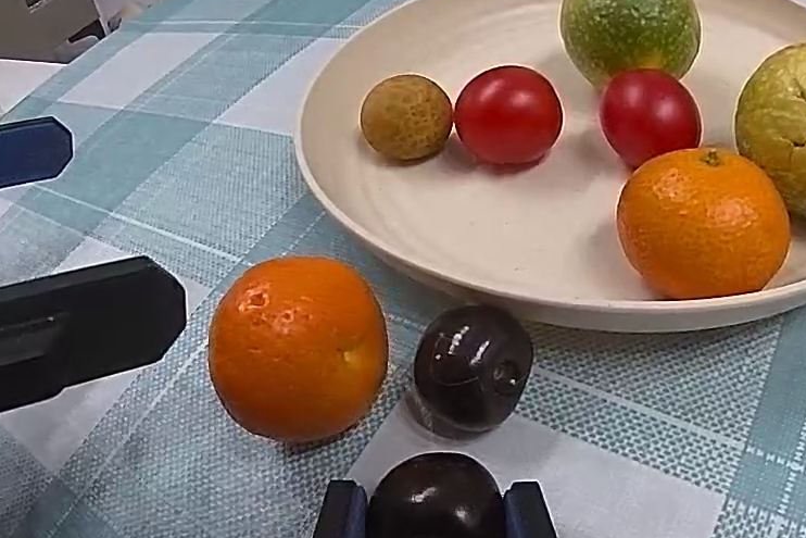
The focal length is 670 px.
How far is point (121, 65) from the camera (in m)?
0.33
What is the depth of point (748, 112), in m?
0.15
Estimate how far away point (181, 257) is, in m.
0.21
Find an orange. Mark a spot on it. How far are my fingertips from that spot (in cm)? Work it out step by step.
Where the fingertips would meet: at (437, 527), depth ≈ 12.9 cm
Orange: at (300, 334), depth ≈ 12.9 cm
Ahead = object depth − fingertip depth = 12.9 − 12.9 = 0.0 cm
Right of the fingertips ≈ -2.7 cm
Down from the fingertips ≈ -3.8 cm
Distance = √(ahead² + right² + down²) = √(0.0² + (-2.7)² + (-3.8)²) = 4.7 cm
